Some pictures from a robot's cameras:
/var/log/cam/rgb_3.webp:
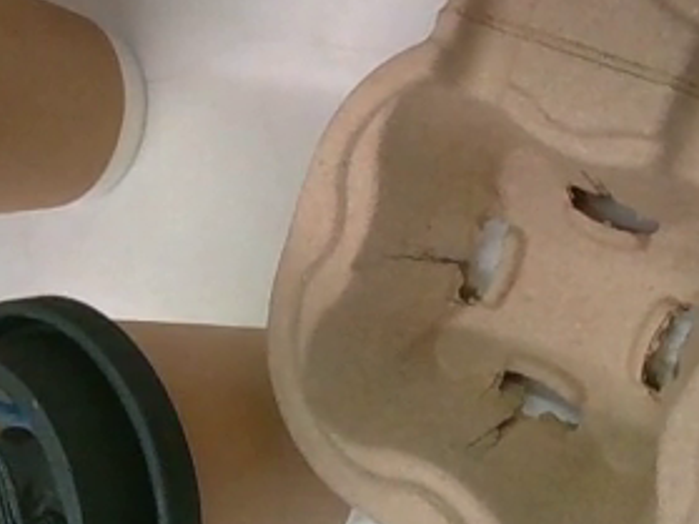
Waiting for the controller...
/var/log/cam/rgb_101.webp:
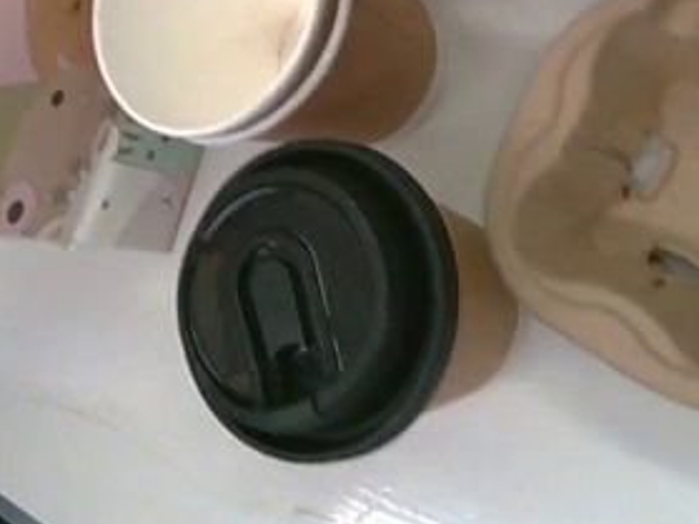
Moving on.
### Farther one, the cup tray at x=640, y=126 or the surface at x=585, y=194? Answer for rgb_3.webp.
The surface at x=585, y=194.

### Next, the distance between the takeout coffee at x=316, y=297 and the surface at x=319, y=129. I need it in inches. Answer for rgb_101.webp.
3.0 inches.

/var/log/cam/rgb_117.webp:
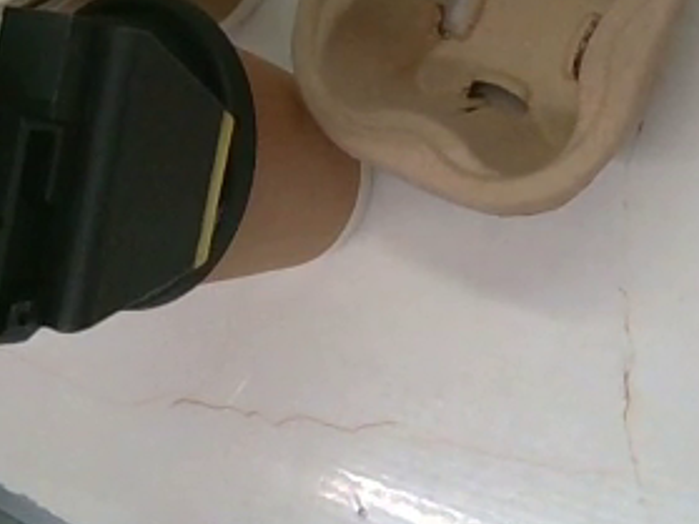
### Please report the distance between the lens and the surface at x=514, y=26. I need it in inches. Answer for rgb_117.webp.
11.7 inches.

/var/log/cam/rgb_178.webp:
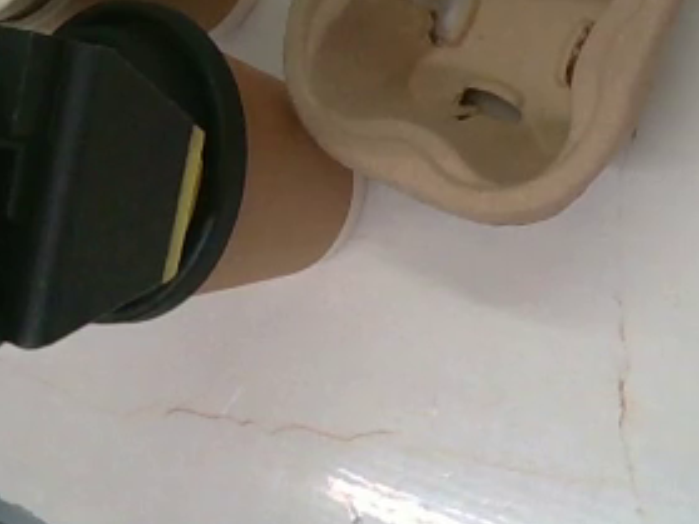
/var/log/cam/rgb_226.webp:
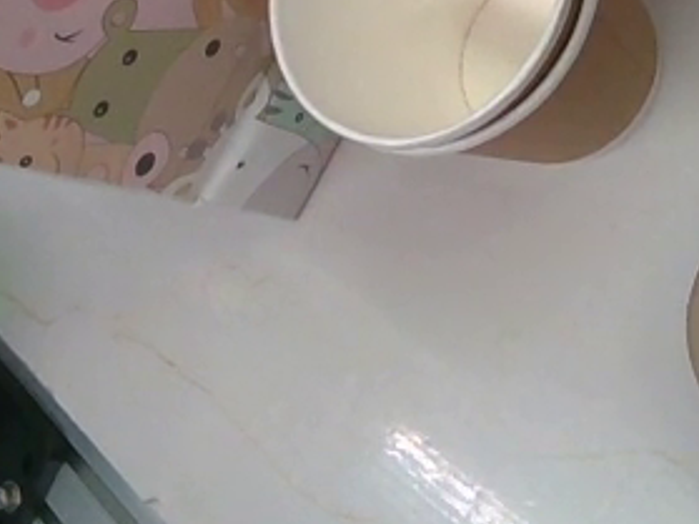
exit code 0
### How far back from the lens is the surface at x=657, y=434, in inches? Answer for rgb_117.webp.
11.2 inches.

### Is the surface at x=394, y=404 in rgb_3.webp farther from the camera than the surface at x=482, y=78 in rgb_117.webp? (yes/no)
No.

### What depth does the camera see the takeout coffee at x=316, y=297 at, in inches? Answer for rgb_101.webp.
10.2 inches.

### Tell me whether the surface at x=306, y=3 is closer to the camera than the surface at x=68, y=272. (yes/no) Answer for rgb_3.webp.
Yes.

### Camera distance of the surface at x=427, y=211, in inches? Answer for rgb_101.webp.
10.2 inches.

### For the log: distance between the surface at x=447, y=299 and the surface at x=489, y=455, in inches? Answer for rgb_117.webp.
1.9 inches.

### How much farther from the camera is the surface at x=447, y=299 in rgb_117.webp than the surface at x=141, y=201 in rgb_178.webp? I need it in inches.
4.3 inches.

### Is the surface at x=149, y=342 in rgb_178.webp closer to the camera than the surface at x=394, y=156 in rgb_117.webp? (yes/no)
No.

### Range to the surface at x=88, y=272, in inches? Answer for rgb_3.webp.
13.2 inches.

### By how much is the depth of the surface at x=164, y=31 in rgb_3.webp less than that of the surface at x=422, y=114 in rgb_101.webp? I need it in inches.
1.9 inches.

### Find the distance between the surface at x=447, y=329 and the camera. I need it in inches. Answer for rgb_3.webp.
9.7 inches.

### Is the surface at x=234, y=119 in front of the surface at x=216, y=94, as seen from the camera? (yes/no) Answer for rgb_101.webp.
Yes.

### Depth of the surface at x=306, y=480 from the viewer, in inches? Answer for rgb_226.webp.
14.6 inches.

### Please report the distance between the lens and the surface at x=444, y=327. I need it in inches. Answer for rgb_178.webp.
12.4 inches.

